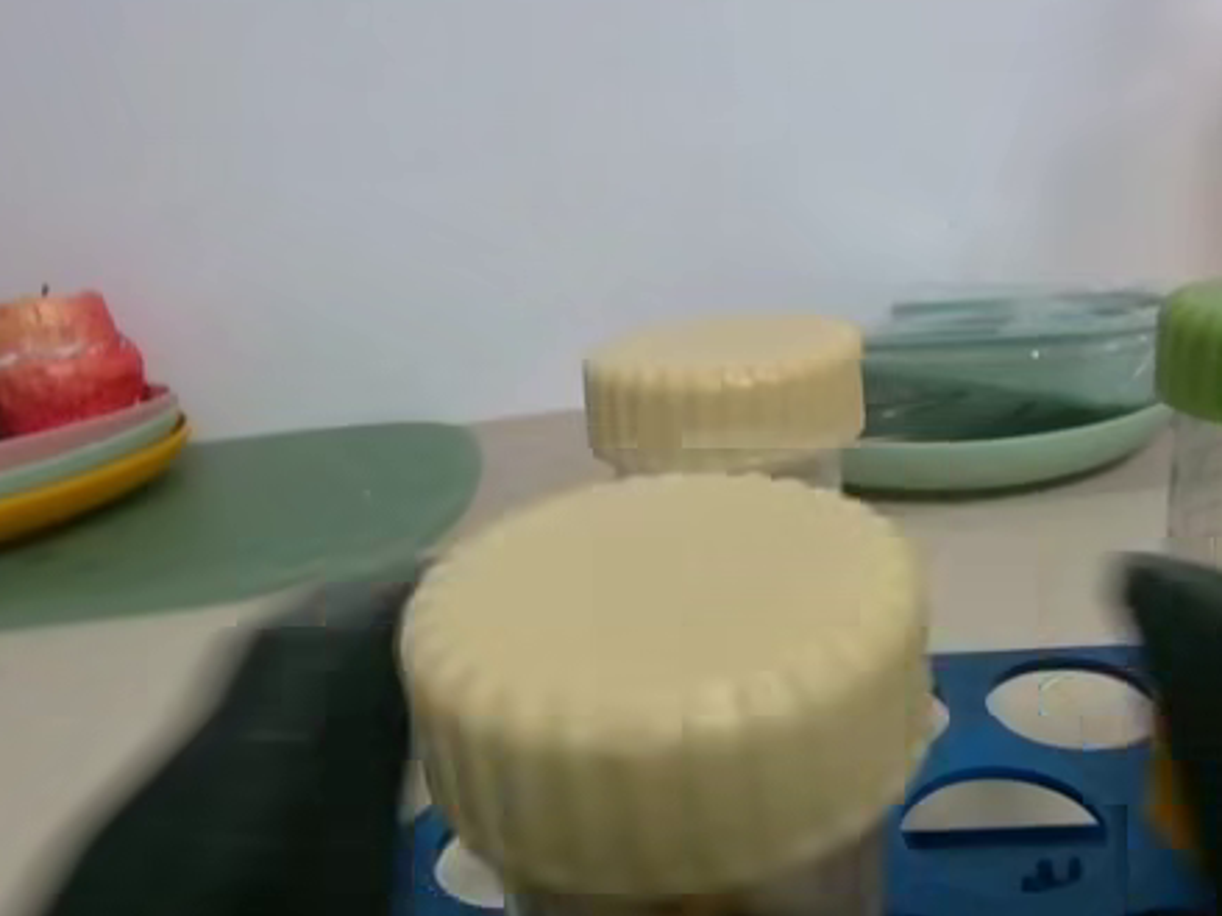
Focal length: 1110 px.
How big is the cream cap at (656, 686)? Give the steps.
Physical size ≈ 3.4 cm
Edges: (409, 697), (929, 675)
Size in the image = √((929 − 409)² + (697 − 675)²) = 520 px
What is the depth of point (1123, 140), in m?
0.535
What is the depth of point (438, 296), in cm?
55.8
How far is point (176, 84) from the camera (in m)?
0.523
